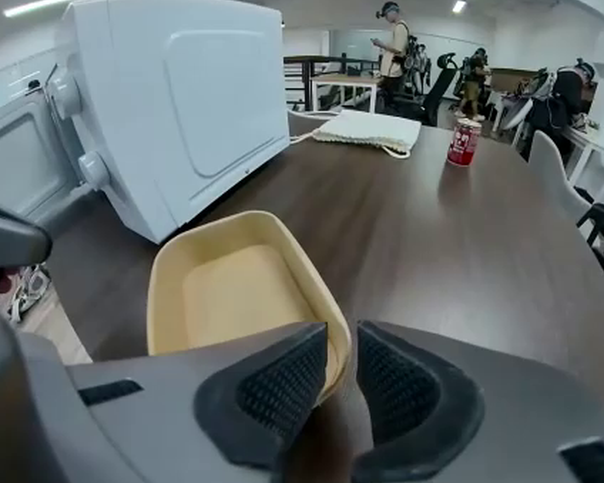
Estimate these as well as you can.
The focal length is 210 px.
What distance is the shallow beige plastic food container @ (241,297) from the camera at? Use centimetres. It may not be in the frame, in which case answer n/a. 17.7 centimetres or so.
At which pixel can you see the large white microwave, and how far away, in centimetres? It may not be in the frame, in which case answer n/a. (170,104), 17.8 centimetres
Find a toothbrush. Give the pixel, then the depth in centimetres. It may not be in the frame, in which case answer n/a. n/a
Find the distance between pixel (440,362) and pixel (410,198). Use centimetres. Around 25.4 centimetres.
